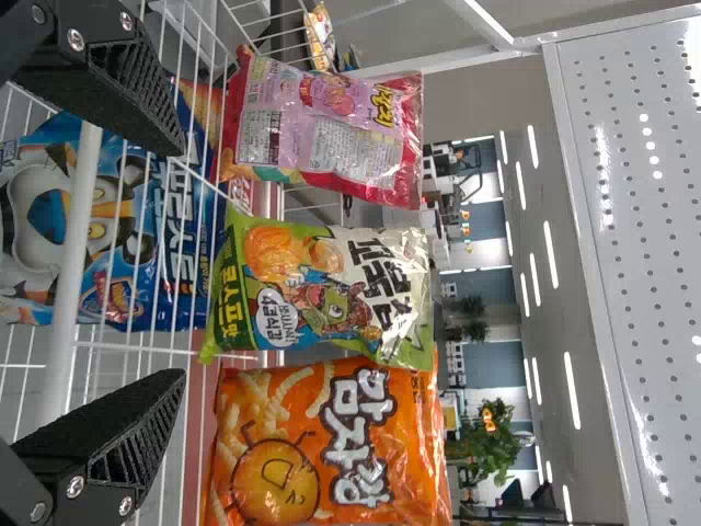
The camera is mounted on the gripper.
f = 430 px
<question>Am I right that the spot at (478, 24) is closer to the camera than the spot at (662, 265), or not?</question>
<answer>nope</answer>
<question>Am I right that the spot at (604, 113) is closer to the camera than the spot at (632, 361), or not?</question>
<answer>nope</answer>
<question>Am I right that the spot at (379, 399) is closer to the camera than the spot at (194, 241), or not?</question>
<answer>yep</answer>
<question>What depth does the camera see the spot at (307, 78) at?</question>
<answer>roughly 454 millimetres</answer>
